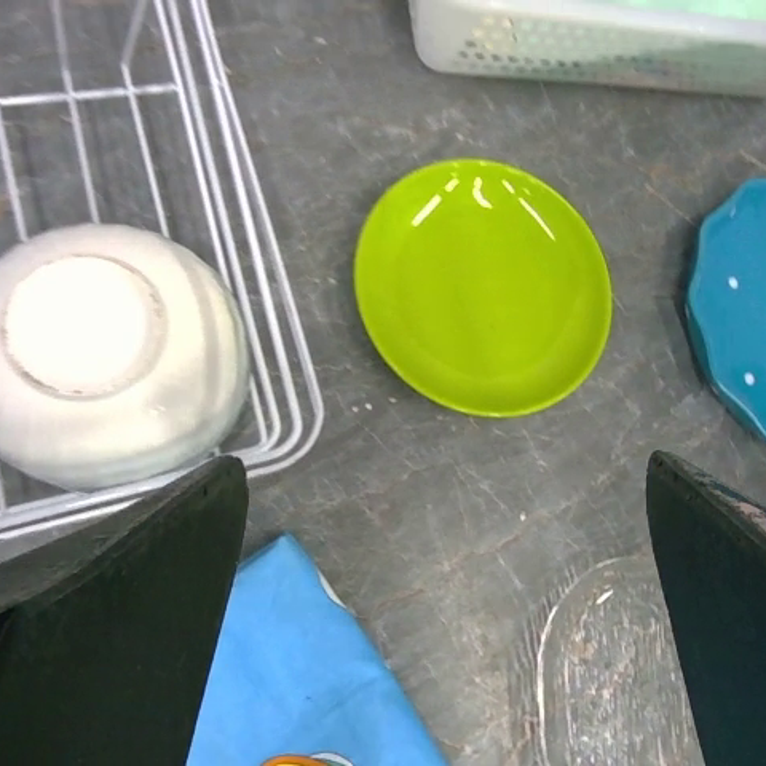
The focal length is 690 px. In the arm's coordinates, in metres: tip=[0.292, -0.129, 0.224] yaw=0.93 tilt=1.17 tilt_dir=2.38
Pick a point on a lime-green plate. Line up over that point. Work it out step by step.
Lime-green plate: at (482, 280)
Where the gripper would land: (333, 530)
Offset right in the picture ~ 0.079 m
Offset up in the picture ~ 0.142 m
Picture right, in the arm's axes = (cos(yaw), sin(yaw)) = (cos(0.93), sin(0.93)) = (0.598, 0.802)
Picture up, in the arm's axes = (-sin(yaw), cos(yaw)) = (-0.802, 0.598)
Move = offset right * picture right + offset up * picture up = 0.079 * (0.598, 0.802) + 0.142 * (-0.802, 0.598) = (-0.067, 0.148) m
New position = tip + move = (0.292, -0.129) + (-0.067, 0.148) = (0.225, 0.019) m
Distance to move = sqrt((-0.067)**2 + 0.148**2) = 0.162 m
Lined up to begin with (within 0.02 m)? 0.162 >= 0.02, so no
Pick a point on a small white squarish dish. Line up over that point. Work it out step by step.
Small white squarish dish: at (96, 347)
Where the gripper would land: (333, 530)
Offset right in the picture ~ -0.099 m
Offset up in the picture ~ 0.059 m
Picture right, in the arm's axes = (cos(yaw), sin(yaw)) = (cos(0.93), sin(0.93)) = (0.598, 0.802)
Picture up, in the arm's axes = (-sin(yaw), cos(yaw)) = (-0.802, 0.598)
Move = offset right * picture right + offset up * picture up = -0.099 * (0.598, 0.802) + 0.059 * (-0.802, 0.598) = (-0.107, -0.044) m
New position = tip + move = (0.292, -0.129) + (-0.107, -0.044) = (0.185, -0.173) m
Distance to move = sqrt((-0.107)**2 + (-0.044)**2) = 0.116 m
Lined up to begin with (within 0.02 m)? 0.116 >= 0.02, so no
